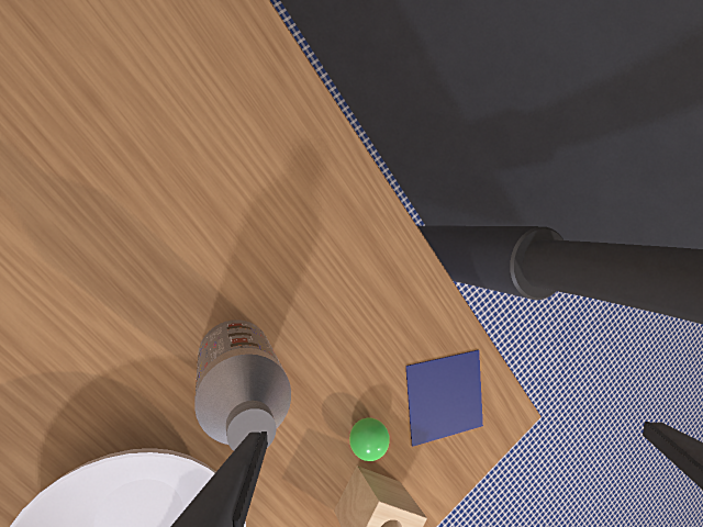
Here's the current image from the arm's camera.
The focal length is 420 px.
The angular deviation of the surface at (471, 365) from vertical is 90 deg.
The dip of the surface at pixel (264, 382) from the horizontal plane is 57 deg.
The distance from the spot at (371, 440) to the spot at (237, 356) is 0.199 m.
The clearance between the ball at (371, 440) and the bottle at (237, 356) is 0.113 m.
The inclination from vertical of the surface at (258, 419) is 90 deg.
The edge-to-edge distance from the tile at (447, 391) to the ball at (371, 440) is 0.040 m.
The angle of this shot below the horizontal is 70 deg.
